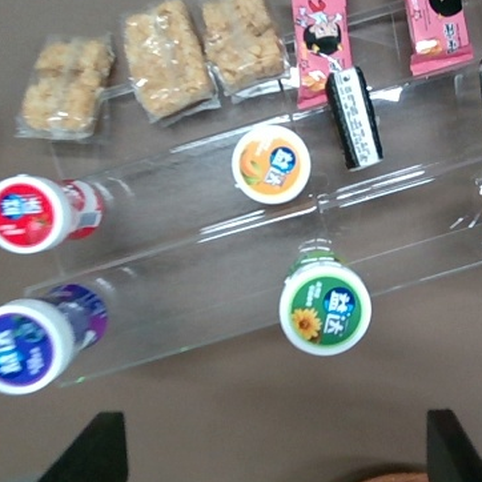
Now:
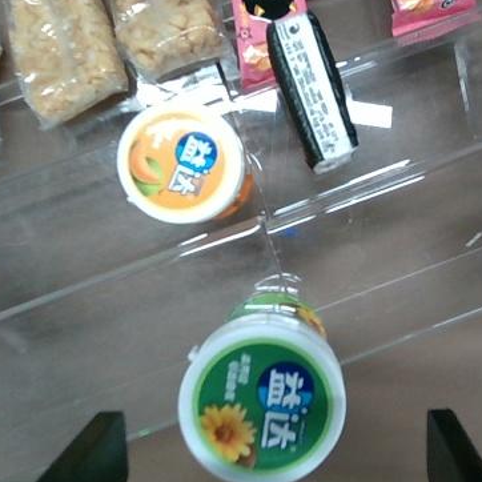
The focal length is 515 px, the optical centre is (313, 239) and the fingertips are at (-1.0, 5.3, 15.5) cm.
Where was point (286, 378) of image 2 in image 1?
[340, 296]
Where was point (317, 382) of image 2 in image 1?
[356, 299]
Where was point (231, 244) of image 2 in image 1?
[297, 217]
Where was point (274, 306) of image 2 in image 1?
[328, 258]
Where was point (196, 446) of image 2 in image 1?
[288, 330]
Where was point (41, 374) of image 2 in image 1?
[169, 293]
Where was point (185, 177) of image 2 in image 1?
[274, 175]
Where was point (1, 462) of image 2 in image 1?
[143, 346]
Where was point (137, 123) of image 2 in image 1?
[246, 139]
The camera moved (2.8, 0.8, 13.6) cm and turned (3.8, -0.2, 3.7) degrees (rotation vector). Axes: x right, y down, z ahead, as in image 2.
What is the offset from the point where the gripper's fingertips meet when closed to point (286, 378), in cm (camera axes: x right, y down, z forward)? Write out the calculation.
In image 1: (340, 296)
Lens distortion: small
Without the rotation = (340, 296) rotated by (-3.8, 0.2, -3.7) degrees = (347, 329)
Shift in x = 347 - 286 = 61 px
Pixels from centre = 347 - 313 = 34 px
Depth = (focal length * move right - pixels from centre * move ahead) / shift = (515 * 2.8 - 34 * 13.6) / 61 = (1442 - 462.4) / 61 = 979.6 / 61 = 16.1 cm
Right of the camera = (x - centre x) * depth / focal length = (286 - 313) * 16.1 / 515 = -0.8 cm
Down from the camera = (y - centre y) * depth / focal length = (378 - 239) * 16.1 / 515 = 4.3 cm
Offset = (right, down, depth) - fingertips = (-0.8, 4.3, 16.1) - (-1.0, 5.3, 15.5) = (0.2, -1.0, 0.6) cm
Between the fingers? maybe
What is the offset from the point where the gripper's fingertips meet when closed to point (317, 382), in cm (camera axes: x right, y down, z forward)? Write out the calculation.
In image 1: (356, 299)
Lens distortion: small
Without the rotation = (356, 299) rotated by (-3.8, 0.2, -3.7) degrees = (363, 331)
Shift in y = 331 - 382 = -51 px
Pixels from centre = 331 - 239 = 92 px
Depth = (focal length * move down - pixels from centre * move ahead) / shift = (515 * 0.8 - 92 * 13.6) / (-51) = (412 - 1251.2) / (-51) = -839.2 / (-51) = 16.5 cm
Right of the camera = (x - centre x) * depth / focal length = (317 - 313) * 16.5 / 515 = 0.1 cm
Down from the camera = (y - centre y) * depth / focal length = (382 - 239) * 16.5 / 515 = 4.6 cm
Offset = (right, down, depth) - fingertips = (0.1, 4.6, 16.5) - (-1.0, 5.3, 15.5) = (1.1, -0.7, 1.0) cm
Between the fingers? maybe
